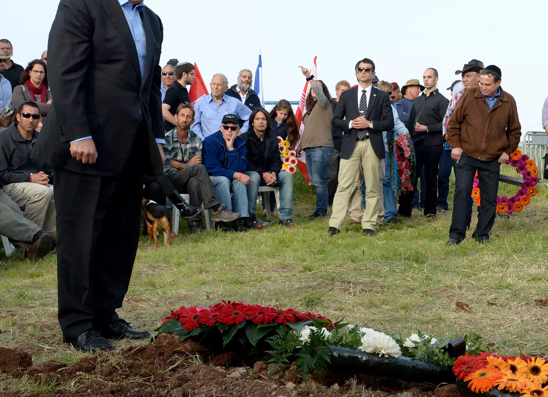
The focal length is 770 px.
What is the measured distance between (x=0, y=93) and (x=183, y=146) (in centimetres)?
243

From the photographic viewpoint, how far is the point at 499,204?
1080 centimetres

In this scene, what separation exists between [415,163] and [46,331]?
756cm

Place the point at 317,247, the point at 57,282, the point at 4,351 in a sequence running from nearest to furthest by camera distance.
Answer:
1. the point at 4,351
2. the point at 57,282
3. the point at 317,247

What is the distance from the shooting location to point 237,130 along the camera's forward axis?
10.6 metres

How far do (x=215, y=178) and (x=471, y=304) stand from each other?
5450mm

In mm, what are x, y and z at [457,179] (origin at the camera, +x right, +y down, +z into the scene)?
(2125, -225, 8822)

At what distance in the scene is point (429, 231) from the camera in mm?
9558

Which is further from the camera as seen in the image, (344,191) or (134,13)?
(344,191)

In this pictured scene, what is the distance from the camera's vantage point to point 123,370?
144 inches

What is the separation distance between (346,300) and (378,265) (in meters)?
1.60

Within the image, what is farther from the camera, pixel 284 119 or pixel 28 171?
pixel 284 119

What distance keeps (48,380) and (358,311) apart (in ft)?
7.69

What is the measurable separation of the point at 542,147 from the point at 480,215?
957 centimetres

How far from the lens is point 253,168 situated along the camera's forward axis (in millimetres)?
11066

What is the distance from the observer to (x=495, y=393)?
3097mm

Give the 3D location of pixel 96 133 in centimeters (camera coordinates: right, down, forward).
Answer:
(-92, -34, 405)

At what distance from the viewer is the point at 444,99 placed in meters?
11.5

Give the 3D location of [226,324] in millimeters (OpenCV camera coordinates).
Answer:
(-236, 626, 3853)

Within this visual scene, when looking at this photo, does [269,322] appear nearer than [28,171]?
Yes

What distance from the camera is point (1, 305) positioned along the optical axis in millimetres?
5580

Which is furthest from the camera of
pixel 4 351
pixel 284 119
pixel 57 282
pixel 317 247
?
pixel 284 119

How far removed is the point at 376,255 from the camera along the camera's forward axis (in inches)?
299
